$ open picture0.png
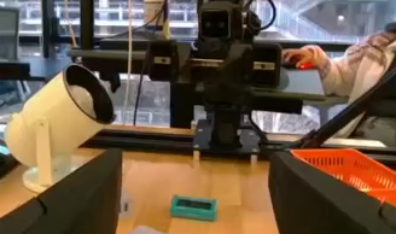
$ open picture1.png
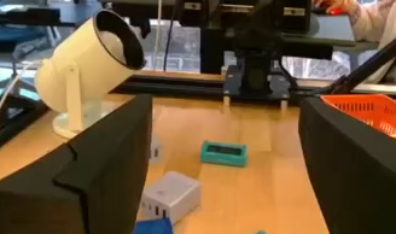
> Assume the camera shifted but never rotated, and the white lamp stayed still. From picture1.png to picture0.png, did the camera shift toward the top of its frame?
yes
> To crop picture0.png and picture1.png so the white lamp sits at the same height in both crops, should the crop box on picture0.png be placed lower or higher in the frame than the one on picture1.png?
lower
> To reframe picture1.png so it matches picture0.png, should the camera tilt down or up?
up
